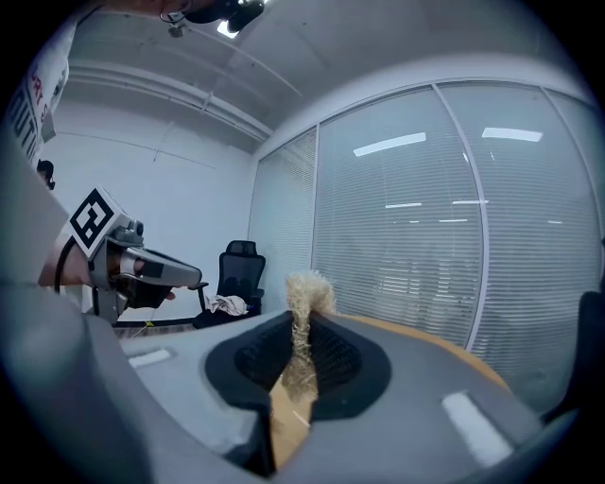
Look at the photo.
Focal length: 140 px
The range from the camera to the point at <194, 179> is 156 cm.
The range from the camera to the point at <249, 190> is 204 cm.
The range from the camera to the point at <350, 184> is 100 cm.
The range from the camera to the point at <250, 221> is 194 cm.
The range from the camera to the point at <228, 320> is 108 cm.
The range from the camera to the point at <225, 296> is 135 cm.
